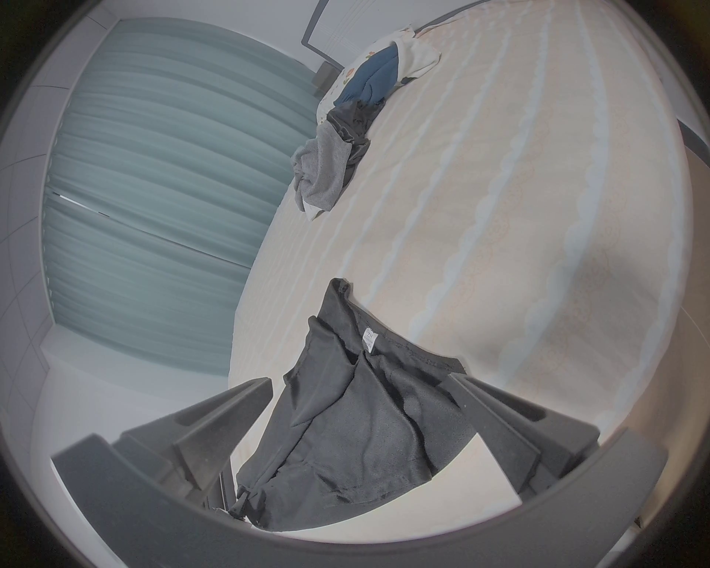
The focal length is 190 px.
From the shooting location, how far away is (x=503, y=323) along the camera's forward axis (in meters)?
0.10

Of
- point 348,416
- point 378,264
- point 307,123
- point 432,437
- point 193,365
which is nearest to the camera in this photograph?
point 432,437

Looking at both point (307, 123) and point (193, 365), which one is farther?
point (193, 365)

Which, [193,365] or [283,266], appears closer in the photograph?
[283,266]

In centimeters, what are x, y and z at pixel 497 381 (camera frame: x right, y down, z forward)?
(9.0, 6.1, 9.6)

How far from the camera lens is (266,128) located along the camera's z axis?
42.27 inches

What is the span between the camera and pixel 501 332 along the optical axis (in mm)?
104

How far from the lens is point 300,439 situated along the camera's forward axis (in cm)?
22.3

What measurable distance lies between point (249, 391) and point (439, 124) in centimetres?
33.1

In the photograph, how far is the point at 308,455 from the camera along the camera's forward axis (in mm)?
191

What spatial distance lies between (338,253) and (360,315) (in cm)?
12.5

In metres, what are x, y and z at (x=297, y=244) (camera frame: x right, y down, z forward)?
(-0.153, -0.104, 0.491)

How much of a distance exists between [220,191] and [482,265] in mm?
1663

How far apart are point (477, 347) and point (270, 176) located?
1.61 m

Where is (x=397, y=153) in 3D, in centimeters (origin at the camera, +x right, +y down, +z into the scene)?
(6.5, -20.1, 25.7)

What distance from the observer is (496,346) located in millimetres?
104

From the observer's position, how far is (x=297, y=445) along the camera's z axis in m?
0.22

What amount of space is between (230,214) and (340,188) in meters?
1.37

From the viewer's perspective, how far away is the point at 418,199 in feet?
0.65

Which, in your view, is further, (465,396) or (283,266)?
(283,266)

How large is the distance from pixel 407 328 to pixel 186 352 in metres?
2.53

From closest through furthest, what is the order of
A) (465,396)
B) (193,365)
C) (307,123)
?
1. (465,396)
2. (307,123)
3. (193,365)

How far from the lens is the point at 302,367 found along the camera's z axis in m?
0.27
